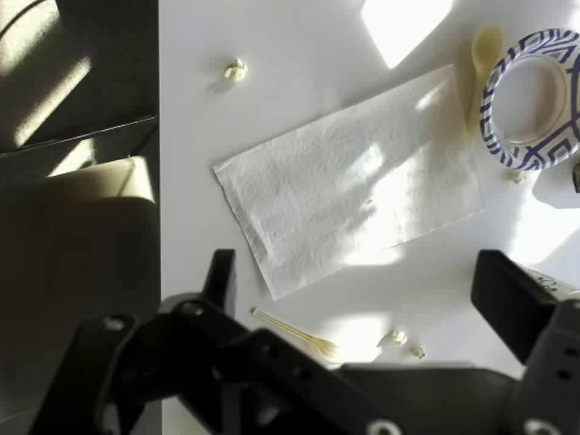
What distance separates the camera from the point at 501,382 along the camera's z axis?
0.09 m

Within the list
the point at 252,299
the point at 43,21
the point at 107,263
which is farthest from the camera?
the point at 43,21

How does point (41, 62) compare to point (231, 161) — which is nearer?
point (231, 161)

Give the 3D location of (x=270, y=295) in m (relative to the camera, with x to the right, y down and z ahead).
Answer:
(-0.023, 0.095, 0.536)

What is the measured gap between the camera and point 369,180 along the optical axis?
514mm

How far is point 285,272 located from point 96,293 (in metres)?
0.45

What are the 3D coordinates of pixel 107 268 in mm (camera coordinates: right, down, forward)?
(-330, 92, 787)

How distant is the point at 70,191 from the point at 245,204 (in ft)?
1.30

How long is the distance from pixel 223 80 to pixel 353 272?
27.5 cm

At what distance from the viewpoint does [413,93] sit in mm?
492

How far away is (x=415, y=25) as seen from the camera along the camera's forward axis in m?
0.47

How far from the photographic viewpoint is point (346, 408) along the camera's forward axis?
73mm

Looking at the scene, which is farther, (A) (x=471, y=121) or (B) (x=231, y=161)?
(A) (x=471, y=121)

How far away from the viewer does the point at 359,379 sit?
9.2cm

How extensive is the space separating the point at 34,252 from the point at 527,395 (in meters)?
0.83

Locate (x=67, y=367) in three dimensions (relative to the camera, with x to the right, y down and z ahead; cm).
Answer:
(-4.7, 3.2, 9.1)

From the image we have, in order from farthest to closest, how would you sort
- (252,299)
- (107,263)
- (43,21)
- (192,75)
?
(43,21) → (107,263) → (252,299) → (192,75)

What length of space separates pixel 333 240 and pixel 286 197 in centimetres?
8.0

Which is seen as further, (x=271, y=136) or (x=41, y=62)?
(x=41, y=62)

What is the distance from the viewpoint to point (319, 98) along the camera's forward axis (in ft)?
1.55

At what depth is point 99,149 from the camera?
1165 millimetres

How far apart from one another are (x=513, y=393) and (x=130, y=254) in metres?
0.78

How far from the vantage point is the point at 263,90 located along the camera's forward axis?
45.7 centimetres
